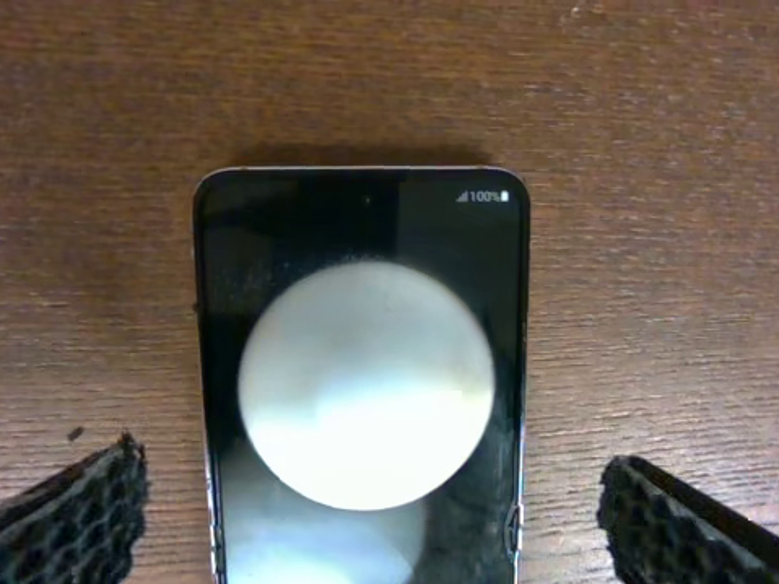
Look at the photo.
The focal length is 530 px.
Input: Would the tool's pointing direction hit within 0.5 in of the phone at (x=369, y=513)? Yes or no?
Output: no
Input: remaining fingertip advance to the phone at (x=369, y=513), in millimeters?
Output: 16 mm ahead.
